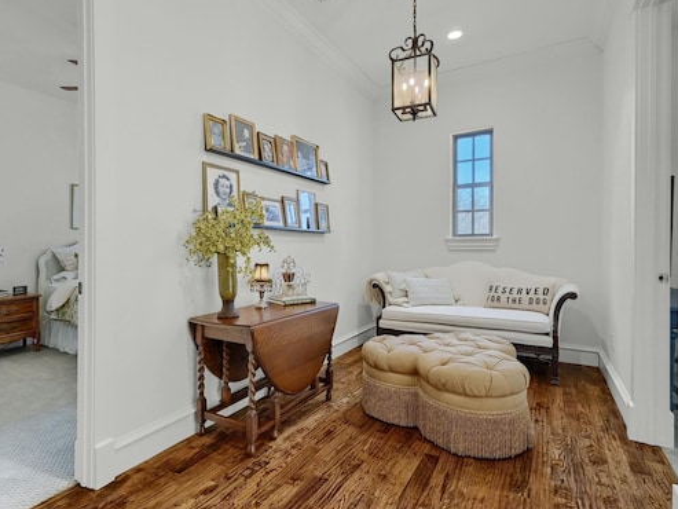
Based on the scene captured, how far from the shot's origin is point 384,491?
5.80ft

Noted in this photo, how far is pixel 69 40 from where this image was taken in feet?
10.4

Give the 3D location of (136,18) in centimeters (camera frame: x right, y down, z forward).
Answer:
(-99, -116, 193)

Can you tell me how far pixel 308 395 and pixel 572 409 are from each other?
1.69 metres

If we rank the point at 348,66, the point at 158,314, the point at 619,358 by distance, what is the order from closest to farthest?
the point at 158,314 < the point at 619,358 < the point at 348,66

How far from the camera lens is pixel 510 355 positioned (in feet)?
8.53

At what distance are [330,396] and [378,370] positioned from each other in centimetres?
51

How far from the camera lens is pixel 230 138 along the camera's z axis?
8.23 ft

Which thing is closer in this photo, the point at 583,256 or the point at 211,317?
the point at 211,317

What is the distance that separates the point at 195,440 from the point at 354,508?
98 cm

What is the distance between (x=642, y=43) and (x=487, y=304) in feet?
7.62

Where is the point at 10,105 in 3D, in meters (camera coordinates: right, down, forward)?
(-3.44, -1.56, 4.01)

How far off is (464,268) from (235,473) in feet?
10.1

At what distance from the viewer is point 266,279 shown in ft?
8.07

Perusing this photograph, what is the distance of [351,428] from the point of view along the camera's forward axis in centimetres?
238

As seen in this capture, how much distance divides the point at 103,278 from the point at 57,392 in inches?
67.0

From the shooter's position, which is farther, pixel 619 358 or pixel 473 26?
pixel 473 26

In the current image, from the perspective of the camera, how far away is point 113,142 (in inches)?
70.7

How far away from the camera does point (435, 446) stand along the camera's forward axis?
219 centimetres

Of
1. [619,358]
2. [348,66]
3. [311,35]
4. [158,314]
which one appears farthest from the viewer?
[348,66]

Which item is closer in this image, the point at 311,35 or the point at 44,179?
the point at 311,35

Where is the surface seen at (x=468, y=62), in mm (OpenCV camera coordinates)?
(1263, -1902, 4166)

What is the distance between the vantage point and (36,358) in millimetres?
3659
